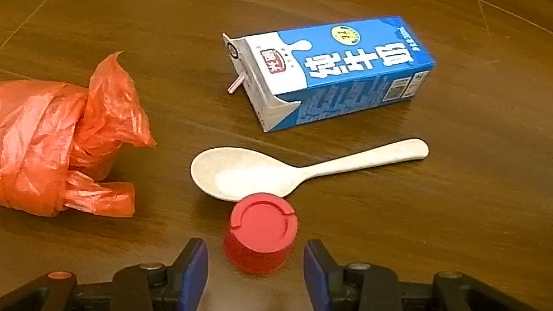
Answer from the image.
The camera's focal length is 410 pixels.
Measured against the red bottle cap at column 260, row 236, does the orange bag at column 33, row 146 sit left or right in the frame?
left
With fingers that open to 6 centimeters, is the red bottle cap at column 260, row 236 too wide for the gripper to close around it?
nope
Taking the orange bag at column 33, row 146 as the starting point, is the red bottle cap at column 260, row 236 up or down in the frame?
down
